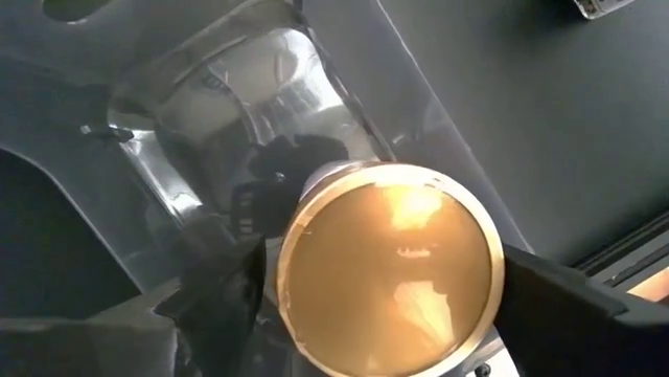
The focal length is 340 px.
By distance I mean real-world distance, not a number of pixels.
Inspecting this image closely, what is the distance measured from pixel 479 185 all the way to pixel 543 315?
0.152 m

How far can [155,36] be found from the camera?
0.633ft

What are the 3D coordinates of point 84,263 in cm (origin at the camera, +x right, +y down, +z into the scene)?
(-15.1, 4.3, 20.3)

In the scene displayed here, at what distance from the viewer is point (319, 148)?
0.670 feet

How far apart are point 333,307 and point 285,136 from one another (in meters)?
0.134

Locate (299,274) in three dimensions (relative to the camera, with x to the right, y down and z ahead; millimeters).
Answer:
(-9, 21, 86)

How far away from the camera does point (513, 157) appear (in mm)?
214

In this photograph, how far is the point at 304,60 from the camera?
7.85 inches

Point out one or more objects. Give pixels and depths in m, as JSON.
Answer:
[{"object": "brown-lidded round jar", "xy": [389, 268], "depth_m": 0.085}]

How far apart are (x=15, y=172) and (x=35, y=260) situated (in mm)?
52

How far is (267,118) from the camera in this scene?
201 millimetres

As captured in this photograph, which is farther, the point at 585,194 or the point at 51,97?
the point at 585,194

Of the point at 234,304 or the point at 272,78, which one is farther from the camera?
the point at 272,78

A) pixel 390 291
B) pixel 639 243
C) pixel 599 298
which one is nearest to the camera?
pixel 599 298

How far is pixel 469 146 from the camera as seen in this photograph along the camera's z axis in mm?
212

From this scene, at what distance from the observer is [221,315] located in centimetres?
7.5

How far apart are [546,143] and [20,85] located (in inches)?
12.35

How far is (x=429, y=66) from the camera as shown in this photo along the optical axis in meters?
0.206
